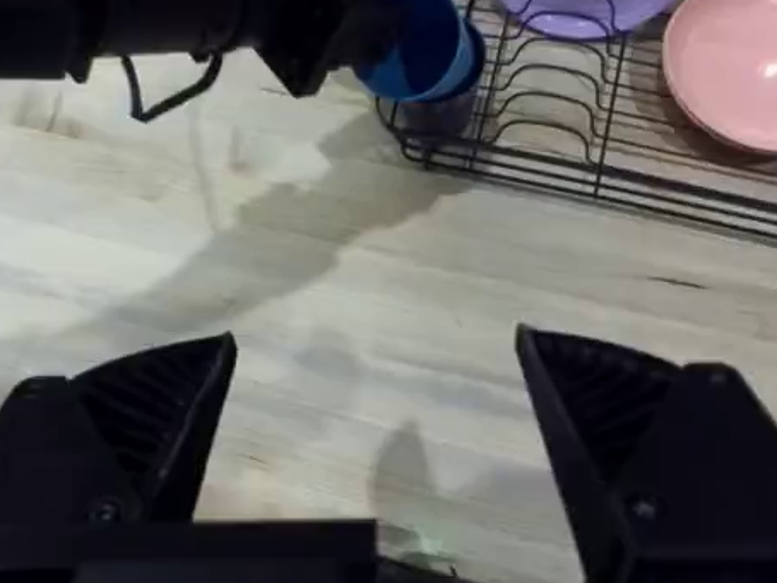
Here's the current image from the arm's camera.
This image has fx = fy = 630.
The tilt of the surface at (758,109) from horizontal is 2°.
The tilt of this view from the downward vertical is 13°.
